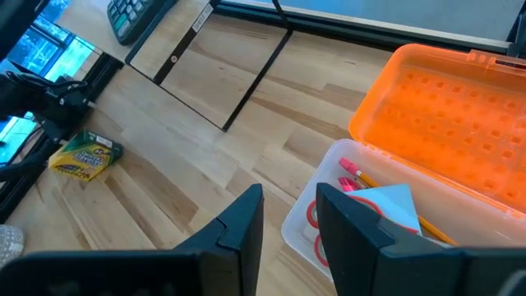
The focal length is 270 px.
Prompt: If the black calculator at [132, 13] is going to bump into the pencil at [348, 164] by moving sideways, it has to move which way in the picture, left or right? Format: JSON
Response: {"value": "right"}

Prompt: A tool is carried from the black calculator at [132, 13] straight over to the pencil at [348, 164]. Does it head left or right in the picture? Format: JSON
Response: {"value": "right"}

